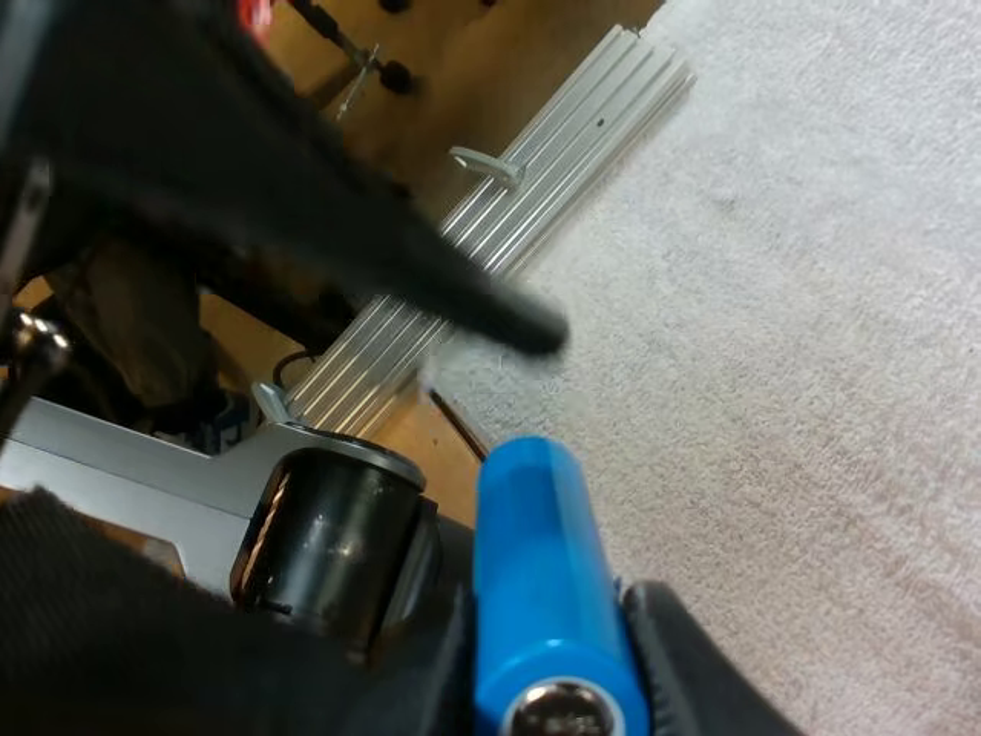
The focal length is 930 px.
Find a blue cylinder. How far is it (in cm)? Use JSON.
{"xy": [549, 620], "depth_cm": 8.9}
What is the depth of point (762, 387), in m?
0.47
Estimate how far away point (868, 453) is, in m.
0.43
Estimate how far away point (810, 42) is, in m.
0.55
